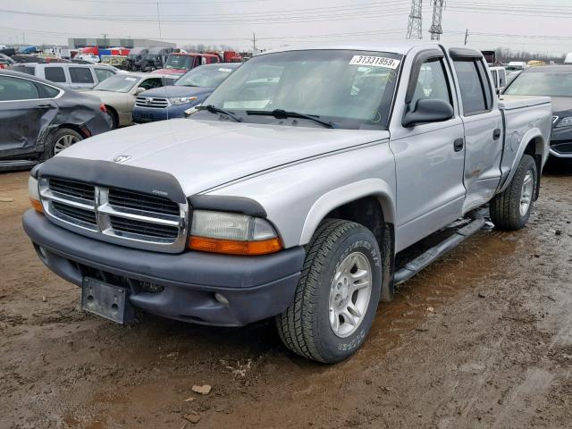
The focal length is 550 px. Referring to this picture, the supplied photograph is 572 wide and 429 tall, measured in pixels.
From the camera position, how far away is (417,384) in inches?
119

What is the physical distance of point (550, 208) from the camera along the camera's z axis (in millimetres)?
7168

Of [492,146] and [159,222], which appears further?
[492,146]

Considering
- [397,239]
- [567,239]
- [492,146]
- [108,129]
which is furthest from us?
[108,129]

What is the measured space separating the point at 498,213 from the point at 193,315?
4.15 metres

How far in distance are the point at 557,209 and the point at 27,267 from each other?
6230mm

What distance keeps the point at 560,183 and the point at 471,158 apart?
5195 millimetres

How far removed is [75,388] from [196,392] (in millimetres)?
651

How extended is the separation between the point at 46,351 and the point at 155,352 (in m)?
0.65

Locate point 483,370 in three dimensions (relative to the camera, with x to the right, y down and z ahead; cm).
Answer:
(115, 90, 319)

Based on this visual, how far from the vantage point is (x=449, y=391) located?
2.97m

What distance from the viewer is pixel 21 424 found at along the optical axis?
265 cm

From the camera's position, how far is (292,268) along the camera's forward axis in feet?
8.81

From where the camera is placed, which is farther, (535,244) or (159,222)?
(535,244)

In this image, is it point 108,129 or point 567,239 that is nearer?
point 567,239

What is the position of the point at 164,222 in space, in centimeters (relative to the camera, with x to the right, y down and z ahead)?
(-59, 4, 268)

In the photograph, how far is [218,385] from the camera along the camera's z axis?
9.86 ft

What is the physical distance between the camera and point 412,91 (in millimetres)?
3803

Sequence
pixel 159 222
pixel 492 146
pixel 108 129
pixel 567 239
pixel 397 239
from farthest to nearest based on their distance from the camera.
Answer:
pixel 108 129
pixel 567 239
pixel 492 146
pixel 397 239
pixel 159 222

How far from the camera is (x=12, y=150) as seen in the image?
26.8ft

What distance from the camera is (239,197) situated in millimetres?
2574

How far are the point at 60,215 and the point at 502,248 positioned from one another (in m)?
4.16

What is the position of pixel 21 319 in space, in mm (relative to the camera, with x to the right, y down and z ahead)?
(-1816, 720, 3773)
